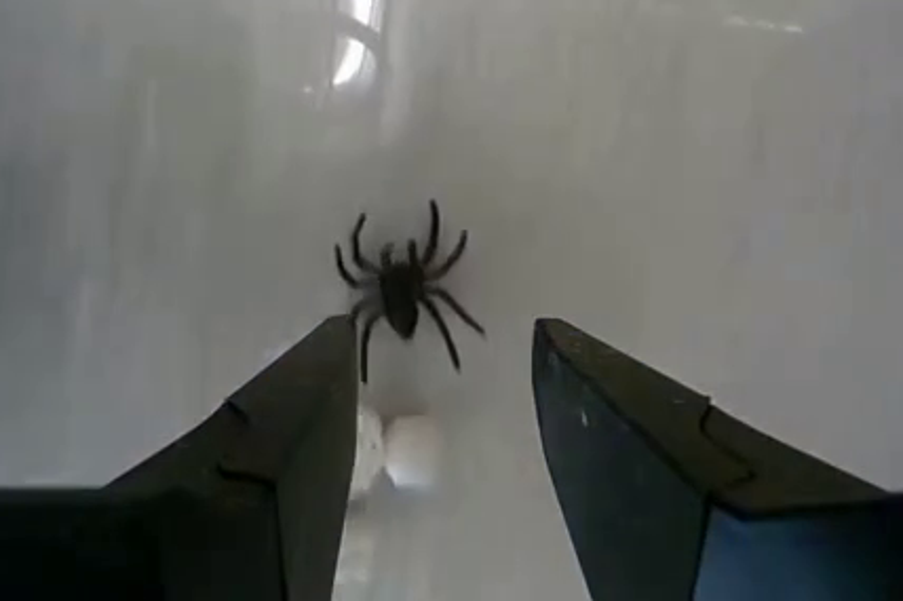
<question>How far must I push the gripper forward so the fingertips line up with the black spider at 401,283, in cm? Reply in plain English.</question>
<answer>The forward offset of the black spider at 401,283 from the gripper's fingertips along the gripper's axis is 2.4 cm.</answer>
